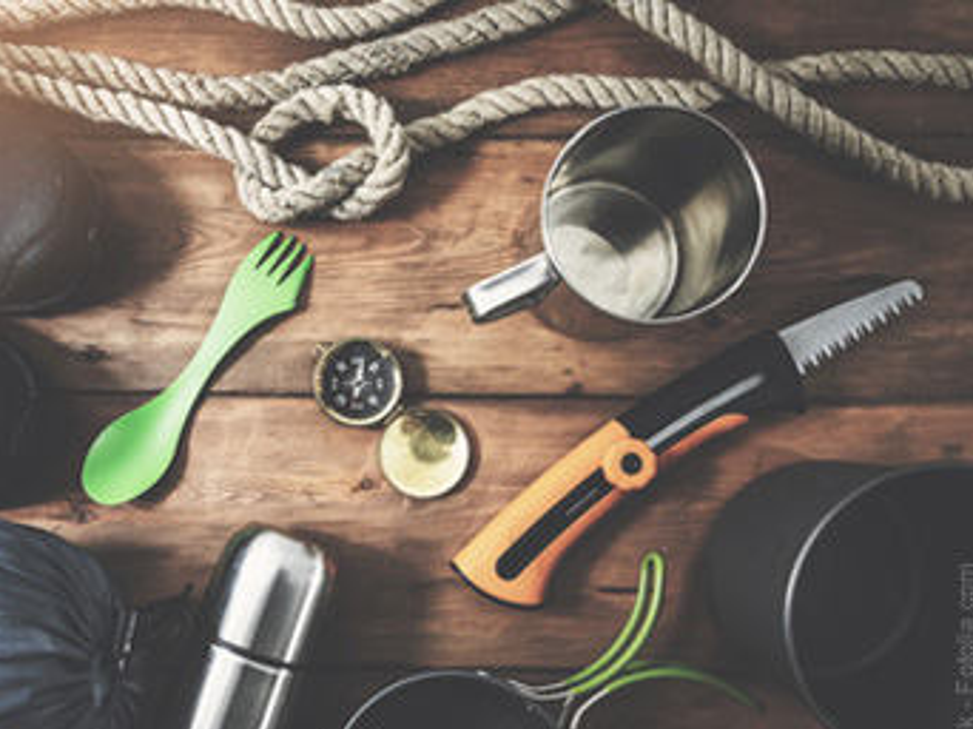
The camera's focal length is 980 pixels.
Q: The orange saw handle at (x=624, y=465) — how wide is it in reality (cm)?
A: 3.5 centimeters
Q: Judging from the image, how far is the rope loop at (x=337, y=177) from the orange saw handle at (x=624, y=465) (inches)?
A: 7.9 inches
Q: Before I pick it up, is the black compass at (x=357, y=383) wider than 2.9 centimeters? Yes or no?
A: yes
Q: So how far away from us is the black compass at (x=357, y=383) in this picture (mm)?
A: 508 millimeters
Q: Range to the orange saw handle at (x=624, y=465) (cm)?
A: 46.7 centimeters
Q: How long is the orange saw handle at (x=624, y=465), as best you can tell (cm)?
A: 19.1 centimeters
